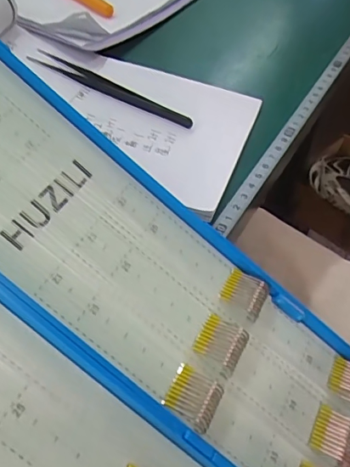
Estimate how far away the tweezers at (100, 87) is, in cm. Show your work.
Opposite edges: (30, 56), (186, 128)
Real size across the line of sight ≈ 11.8 cm
Apparent size = √((186 − 30)² + (128 − 56)²) = 172 px
Focal length ≈ 480 px
Distance = focal length × real size / apparent size = 480 × 11.8 / 172 = 32.9 cm
